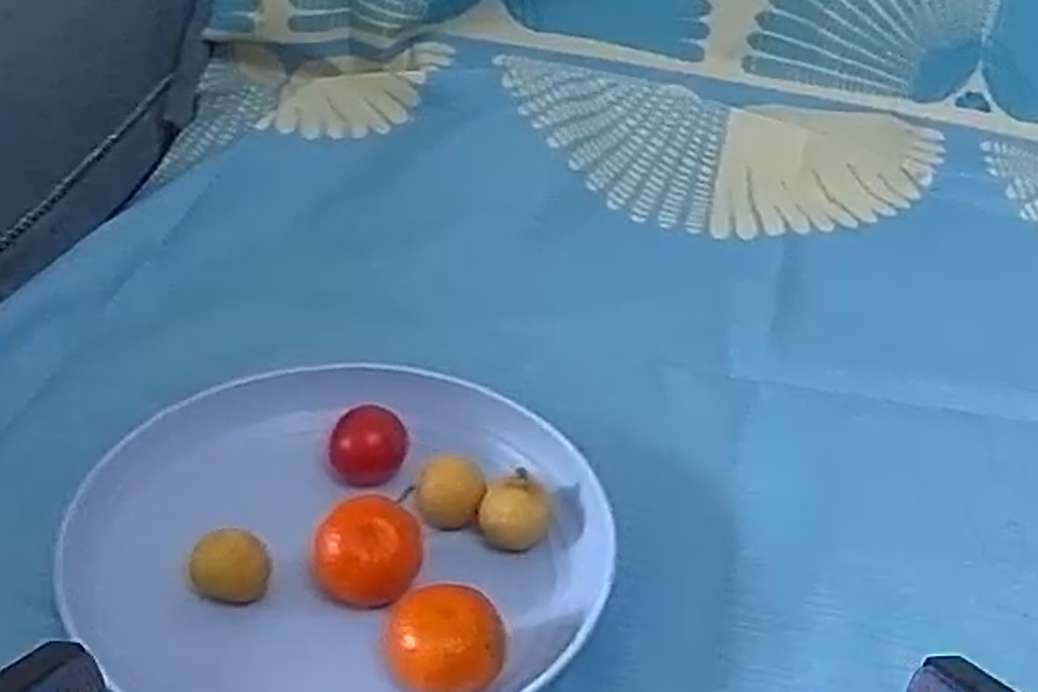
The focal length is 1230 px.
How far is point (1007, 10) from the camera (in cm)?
65.5
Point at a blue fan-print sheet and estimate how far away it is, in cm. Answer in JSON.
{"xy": [850, 322], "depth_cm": 54.9}
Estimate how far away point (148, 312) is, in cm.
55.9
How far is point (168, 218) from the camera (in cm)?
60.1
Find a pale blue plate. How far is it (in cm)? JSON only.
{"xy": [128, 584], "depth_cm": 41.2}
